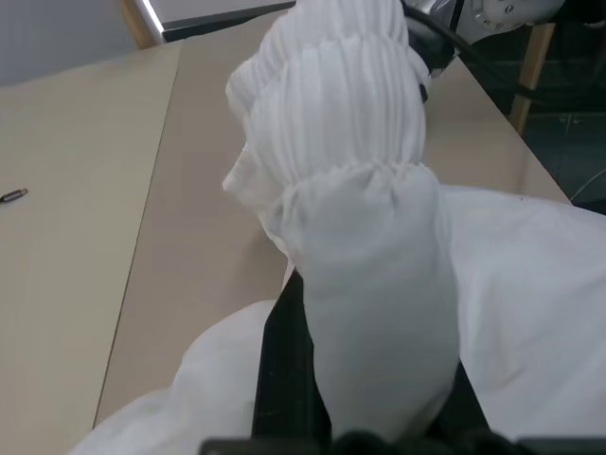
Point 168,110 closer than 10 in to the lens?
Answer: no
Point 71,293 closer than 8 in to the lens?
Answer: no
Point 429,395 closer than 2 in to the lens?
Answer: no
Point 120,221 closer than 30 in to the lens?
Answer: yes
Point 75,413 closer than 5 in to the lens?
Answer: no
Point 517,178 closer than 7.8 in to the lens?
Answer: no
